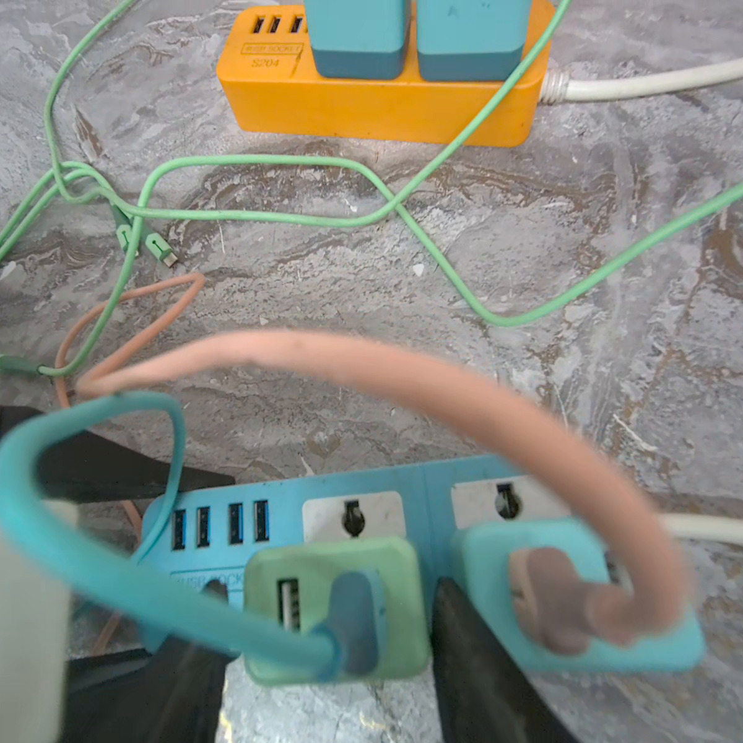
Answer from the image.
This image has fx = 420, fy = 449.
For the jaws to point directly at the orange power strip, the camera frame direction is up.
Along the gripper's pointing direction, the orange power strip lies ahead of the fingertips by 182 mm.
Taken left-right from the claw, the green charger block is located 4 mm left.
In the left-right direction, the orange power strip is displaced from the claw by 30 mm left.
